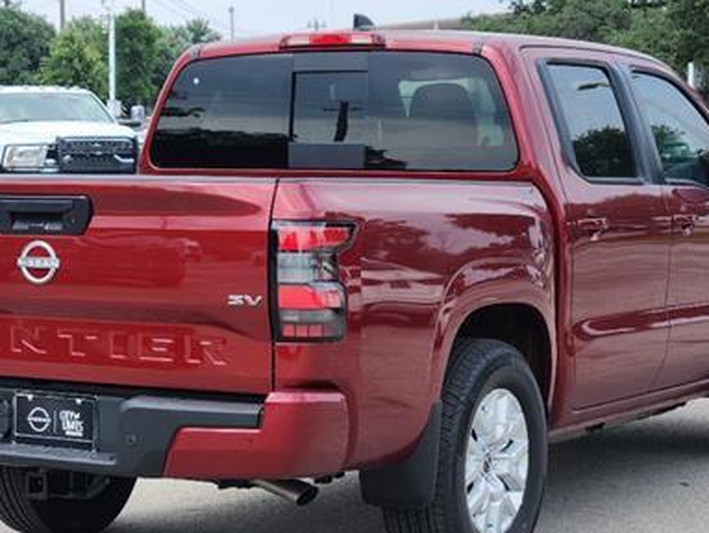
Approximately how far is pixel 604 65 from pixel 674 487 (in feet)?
6.34

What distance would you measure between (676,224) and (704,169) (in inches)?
22.0

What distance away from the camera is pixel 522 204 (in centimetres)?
666

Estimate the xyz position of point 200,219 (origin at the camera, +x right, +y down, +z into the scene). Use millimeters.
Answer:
(-459, -141, 5602)

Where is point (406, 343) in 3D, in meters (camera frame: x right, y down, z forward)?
(0.16, 0.24, 5.85)

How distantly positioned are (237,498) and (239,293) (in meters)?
2.67

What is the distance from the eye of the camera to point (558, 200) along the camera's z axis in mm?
6925

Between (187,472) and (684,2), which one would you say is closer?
(187,472)

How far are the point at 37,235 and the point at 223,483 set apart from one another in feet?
3.21

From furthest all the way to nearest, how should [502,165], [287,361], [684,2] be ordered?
[684,2] → [502,165] → [287,361]

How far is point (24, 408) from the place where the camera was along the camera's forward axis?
5.94 meters

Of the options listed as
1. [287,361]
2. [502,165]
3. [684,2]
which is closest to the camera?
[287,361]

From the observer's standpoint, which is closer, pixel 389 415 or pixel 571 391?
pixel 389 415

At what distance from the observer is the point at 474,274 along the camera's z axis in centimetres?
621

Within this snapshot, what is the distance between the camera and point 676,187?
25.9 ft

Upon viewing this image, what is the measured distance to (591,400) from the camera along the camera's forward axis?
288 inches

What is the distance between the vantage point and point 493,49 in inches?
279

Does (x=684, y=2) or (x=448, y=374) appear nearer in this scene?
(x=448, y=374)

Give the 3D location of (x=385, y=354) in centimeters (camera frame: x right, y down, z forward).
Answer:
(10, 27, 577)

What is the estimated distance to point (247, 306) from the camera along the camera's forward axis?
18.2 ft

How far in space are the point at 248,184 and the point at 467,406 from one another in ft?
3.78

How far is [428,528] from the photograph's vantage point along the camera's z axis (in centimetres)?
617

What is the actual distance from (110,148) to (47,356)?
18.6 meters
